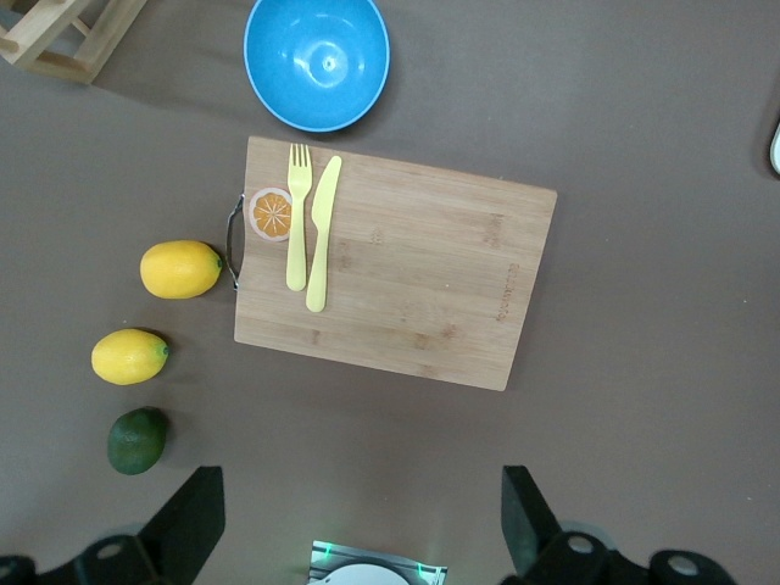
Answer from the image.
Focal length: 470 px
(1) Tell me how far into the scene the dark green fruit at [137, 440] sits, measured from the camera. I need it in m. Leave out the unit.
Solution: 0.560
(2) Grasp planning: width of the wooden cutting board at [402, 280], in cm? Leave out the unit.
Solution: 32.4
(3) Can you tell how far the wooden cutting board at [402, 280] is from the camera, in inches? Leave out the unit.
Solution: 20.8
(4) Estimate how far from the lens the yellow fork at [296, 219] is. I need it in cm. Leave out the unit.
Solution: 50.8
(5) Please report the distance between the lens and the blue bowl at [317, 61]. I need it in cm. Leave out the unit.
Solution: 46.8
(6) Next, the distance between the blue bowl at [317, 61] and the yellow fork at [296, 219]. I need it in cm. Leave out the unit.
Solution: 16.0
